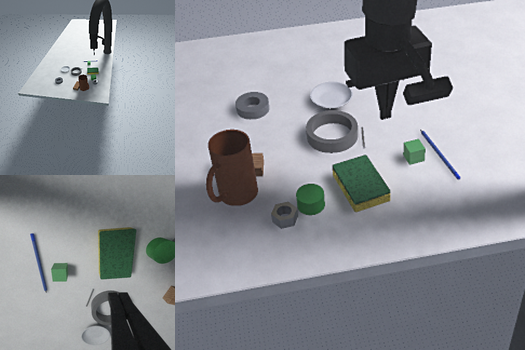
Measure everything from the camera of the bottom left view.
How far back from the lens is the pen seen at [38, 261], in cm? Looks like 25.1 centimeters.
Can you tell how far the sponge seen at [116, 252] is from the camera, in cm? Its depth is about 23.1 centimeters.
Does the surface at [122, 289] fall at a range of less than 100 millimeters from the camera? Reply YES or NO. NO
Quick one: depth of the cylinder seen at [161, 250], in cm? Estimated at 23.1 centimeters.
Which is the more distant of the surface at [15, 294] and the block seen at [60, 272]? The surface at [15, 294] sits farther back.
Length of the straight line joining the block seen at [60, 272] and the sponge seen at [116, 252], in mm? My estimate is 119 millimeters.
